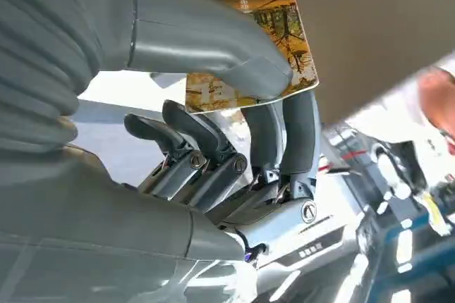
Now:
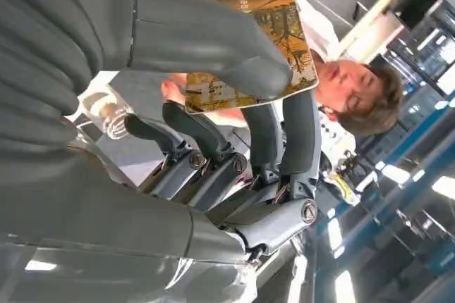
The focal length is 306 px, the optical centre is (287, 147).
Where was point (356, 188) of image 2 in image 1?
[448, 217]
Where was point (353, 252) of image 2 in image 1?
[421, 273]
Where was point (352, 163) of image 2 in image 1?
[452, 189]
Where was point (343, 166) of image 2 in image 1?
[440, 190]
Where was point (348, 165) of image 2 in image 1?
[446, 190]
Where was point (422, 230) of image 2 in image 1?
out of view
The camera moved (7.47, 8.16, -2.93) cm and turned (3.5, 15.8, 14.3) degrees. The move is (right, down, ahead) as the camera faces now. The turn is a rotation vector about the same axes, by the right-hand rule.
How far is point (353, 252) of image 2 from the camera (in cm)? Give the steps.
Same point in image 1: (421, 273)
Lens distortion: small
Corrected for the turn = (421, 273) rotated by (-3.5, -15.8, -14.3) degrees = (358, 258)
Parallax in y = 258 − 252 = 6 px, too small to triangulate
Depth by eye ≈ 414.9 cm
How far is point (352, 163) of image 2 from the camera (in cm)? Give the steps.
Same point in image 1: (452, 189)
Lens distortion: small
Corrected for the turn = (452, 189) rotated by (-3.5, -15.8, -14.3) degrees = (363, 175)
Parallax in y = 175 − 163 = 12 px
Pixels from centre = 175 − 147 = 28 px
Depth = (focal length × move down − pixels from centre × move ahead) / parallax = (306 × 8.16 − 28 × (-2.93)) / 12 = (2496.96 − (-82.04)) / 12 = 2579 / 12 = 214.9 cm
